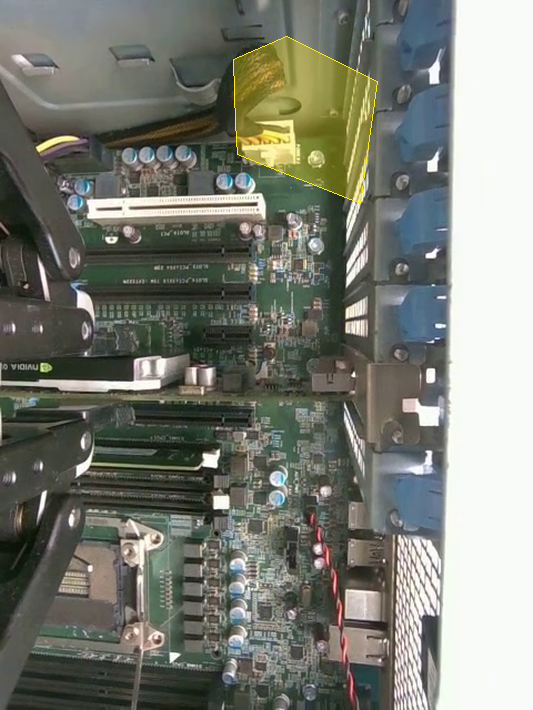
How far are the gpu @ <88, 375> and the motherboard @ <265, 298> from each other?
3.9 in
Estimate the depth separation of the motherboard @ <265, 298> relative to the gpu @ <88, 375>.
2.7 in
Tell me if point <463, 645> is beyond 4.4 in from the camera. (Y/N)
N
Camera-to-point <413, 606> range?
5.9 in
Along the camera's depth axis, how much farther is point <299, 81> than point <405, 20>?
3.2 in
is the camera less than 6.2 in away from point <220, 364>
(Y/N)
N
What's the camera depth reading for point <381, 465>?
4.2 in
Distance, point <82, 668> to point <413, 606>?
7.7 in
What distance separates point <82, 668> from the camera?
9.4 in
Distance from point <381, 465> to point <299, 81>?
6.1 in
